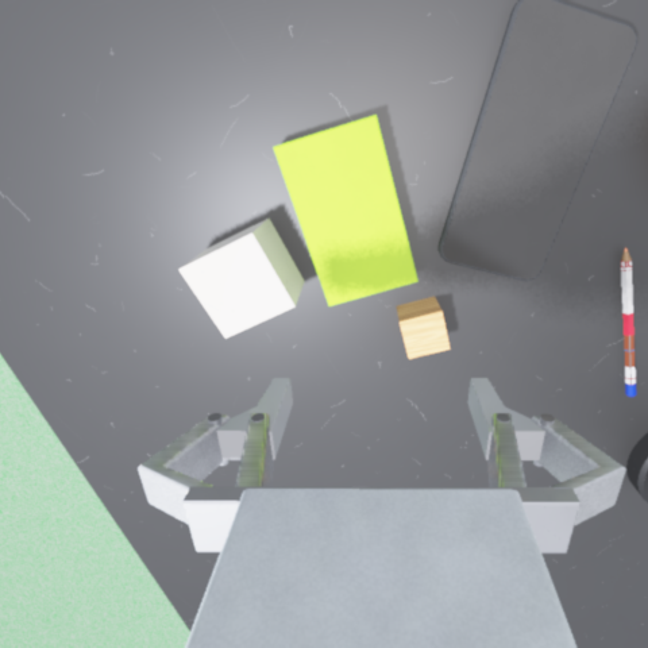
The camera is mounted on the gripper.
Left/right offset of the box seen at <348, 209> with respect to the end effector? Report lengths in cm. No need to be exact.
2 centimetres to the left
Left/right offset of the cube seen at <245, 278> with respect to the end effector?
1. 8 centimetres to the right
2. 8 centimetres to the left
2.
Left/right offset of point <141, 389> with respect to the end effector?
1. 18 centimetres to the left
2. 18 centimetres to the right
1.
Left/right offset of the cube seen at <423, 327> with respect to the end effector?
1. 3 centimetres to the right
2. 3 centimetres to the left
1.
Left/right offset of point <621, 223> with respect to the end effector?
1. 16 centimetres to the left
2. 16 centimetres to the right
2.
